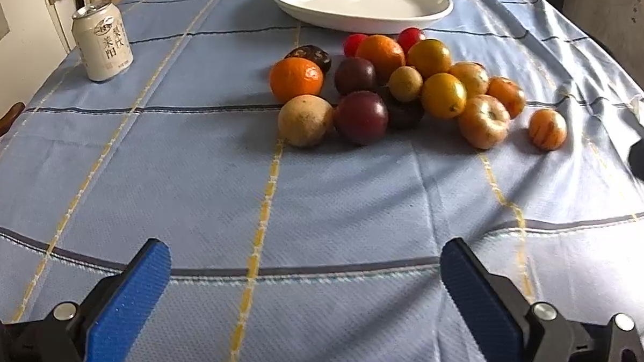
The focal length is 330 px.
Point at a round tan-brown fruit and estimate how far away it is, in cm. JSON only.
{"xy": [304, 120], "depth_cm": 24.0}
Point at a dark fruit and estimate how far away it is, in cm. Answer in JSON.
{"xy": [361, 117], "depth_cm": 23.4}
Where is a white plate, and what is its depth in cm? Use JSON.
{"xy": [367, 1], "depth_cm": 46.9}
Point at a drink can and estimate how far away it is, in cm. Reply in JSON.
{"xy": [99, 28], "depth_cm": 30.7}
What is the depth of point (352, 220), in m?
0.19
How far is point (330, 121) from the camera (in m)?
0.25
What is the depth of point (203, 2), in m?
0.51
